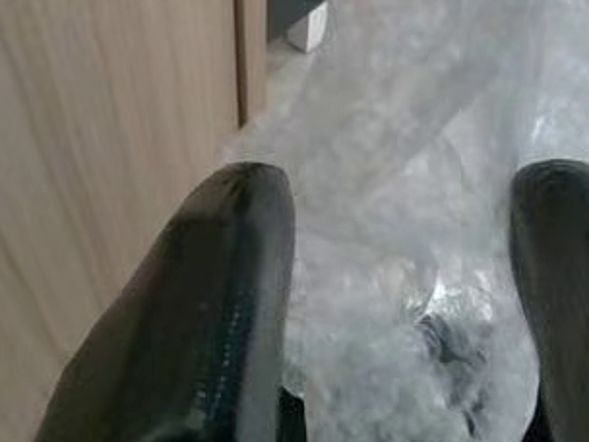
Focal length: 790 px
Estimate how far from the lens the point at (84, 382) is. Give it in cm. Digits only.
6.5
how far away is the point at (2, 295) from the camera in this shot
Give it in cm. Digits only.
34.9
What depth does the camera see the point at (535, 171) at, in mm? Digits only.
98
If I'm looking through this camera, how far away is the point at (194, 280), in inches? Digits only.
2.8
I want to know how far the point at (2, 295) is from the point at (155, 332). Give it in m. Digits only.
0.306
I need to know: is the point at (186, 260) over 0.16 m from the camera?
No
